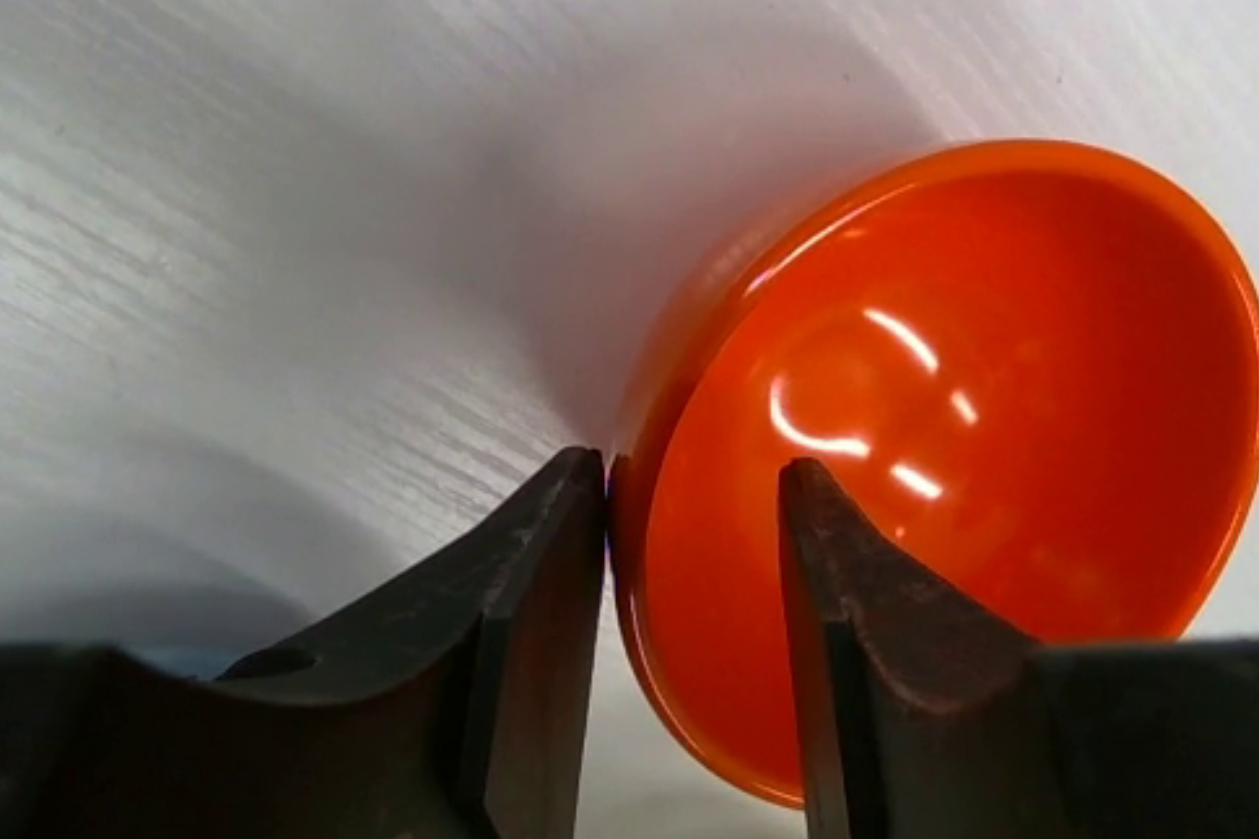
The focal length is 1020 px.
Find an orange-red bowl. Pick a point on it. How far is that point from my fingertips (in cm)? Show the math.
Where the fingertips would meet: at (696, 470), depth ≈ 14.9 cm
Orange-red bowl: at (1008, 333), depth ≈ 18.2 cm
Ahead = object depth - fingertip depth = 18.2 - 14.9 = 3.3 cm
Right of the fingertips ≈ 5.4 cm
Down from the fingertips ≈ -2.1 cm
Distance = sqrt(ahead^2 + right^2 + down^2) = sqrt(3.3^2 + 5.4^2 + (-2.1)^2) = 6.7 cm
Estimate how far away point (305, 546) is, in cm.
17.7
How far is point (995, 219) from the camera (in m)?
0.17
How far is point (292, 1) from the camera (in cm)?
14.8
